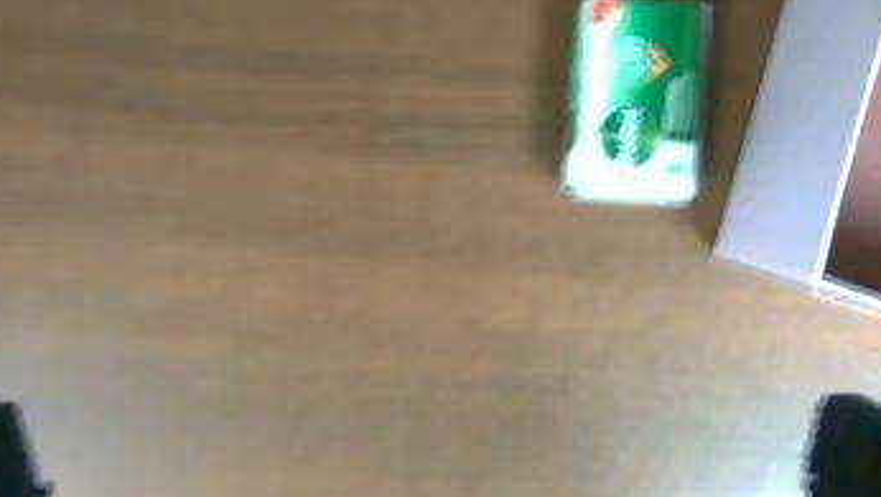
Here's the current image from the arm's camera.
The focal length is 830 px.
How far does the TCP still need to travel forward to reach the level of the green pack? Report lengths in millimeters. 253 mm from the fingertips.
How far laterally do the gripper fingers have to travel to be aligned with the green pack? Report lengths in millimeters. Should be 85 mm right.
